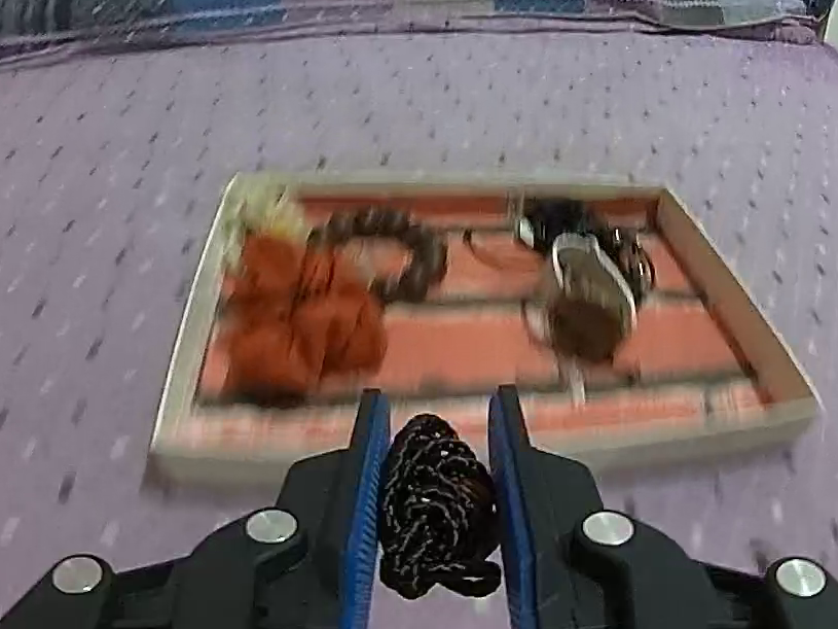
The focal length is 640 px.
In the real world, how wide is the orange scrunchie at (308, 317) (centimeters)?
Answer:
8.0 cm
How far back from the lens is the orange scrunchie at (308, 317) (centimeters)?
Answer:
31.6 cm
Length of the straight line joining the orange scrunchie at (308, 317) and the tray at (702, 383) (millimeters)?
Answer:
227 mm
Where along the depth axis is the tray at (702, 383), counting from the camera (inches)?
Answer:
13.6 in
